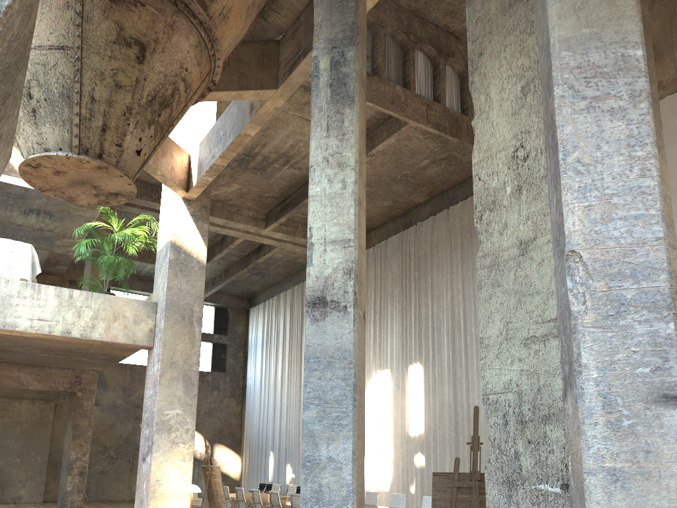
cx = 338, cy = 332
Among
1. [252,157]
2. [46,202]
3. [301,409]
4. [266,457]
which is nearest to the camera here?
[46,202]

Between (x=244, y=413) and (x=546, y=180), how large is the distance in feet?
81.4

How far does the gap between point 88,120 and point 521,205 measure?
3007 millimetres

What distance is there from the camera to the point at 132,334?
29.0ft

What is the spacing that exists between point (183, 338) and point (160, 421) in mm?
1283

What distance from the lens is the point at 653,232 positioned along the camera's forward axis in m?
1.96

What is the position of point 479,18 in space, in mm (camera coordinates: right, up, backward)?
(905, 2015, -3726)

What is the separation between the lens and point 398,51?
13.1 meters

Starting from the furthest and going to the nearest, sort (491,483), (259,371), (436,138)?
(259,371)
(436,138)
(491,483)

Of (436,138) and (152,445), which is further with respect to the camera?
(436,138)

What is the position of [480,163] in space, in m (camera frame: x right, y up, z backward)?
(0.87, 1.03, -3.55)

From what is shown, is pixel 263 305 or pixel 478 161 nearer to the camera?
pixel 478 161

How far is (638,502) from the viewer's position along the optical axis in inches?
70.5

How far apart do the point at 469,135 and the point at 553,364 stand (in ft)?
38.2

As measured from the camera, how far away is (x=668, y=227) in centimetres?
354

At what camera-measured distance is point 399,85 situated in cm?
1294

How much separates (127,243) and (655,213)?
9.46 m

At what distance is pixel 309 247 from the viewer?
3.67 m

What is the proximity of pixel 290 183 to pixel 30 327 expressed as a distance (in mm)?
9882

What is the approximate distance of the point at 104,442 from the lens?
23618mm

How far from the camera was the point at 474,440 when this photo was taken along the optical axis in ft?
16.8

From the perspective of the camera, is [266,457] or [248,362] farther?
[248,362]

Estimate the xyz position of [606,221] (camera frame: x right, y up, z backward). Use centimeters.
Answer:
(92, 38, -200)
